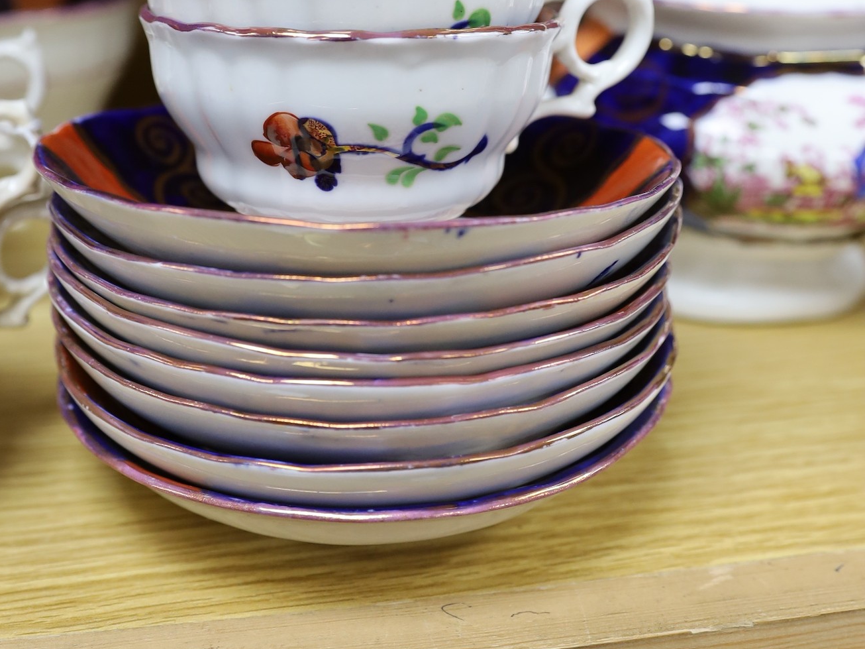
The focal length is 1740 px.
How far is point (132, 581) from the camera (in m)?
0.39
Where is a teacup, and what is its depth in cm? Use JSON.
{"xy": [376, 109], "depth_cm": 38.5}
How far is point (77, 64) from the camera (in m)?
0.57
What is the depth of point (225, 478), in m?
0.37
